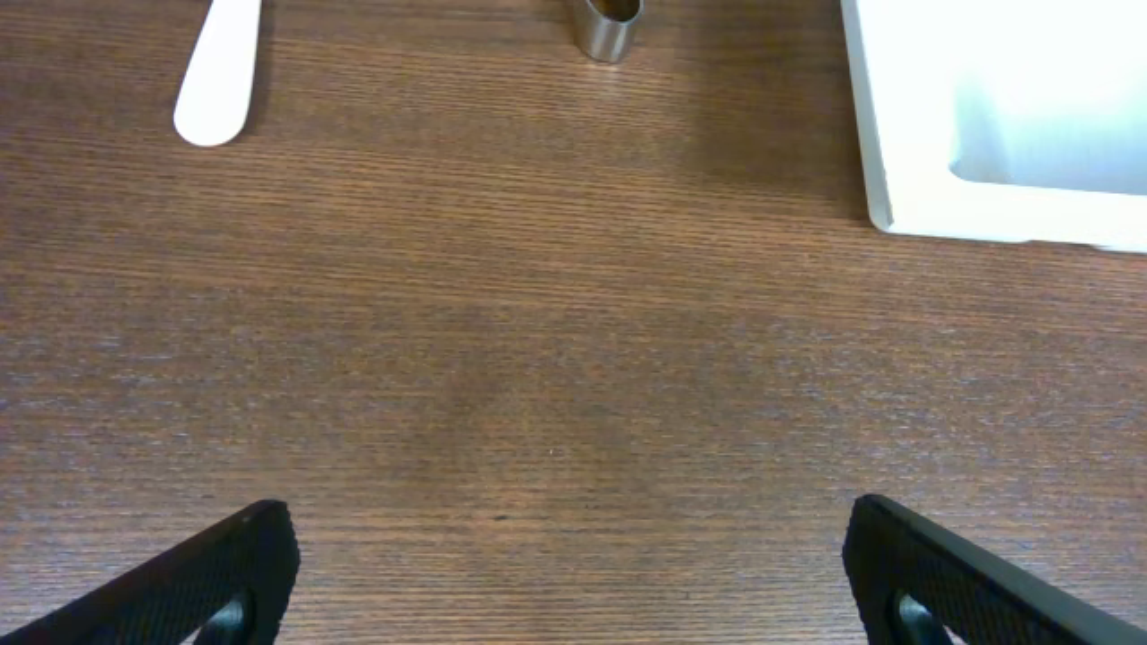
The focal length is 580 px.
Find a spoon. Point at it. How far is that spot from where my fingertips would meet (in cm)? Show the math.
Where the fingertips would meet: pixel (569, 530), depth: about 9.5 cm
Spoon: pixel (212, 101), depth: about 19.2 cm
Forward = object depth - fingertip depth = 19.2 - 9.5 = 9.7 cm
Right of the fingertips: about -12.0 cm
Down from the fingertips: about -10.8 cm
Total distance = sqrt(forward^2 + right^2 + down^2) = sqrt(9.7^2 + (-12.0)^2 + (-10.8)^2) = 18.8 cm
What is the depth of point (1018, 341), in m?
0.195
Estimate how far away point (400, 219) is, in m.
0.189
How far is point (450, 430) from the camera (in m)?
0.171
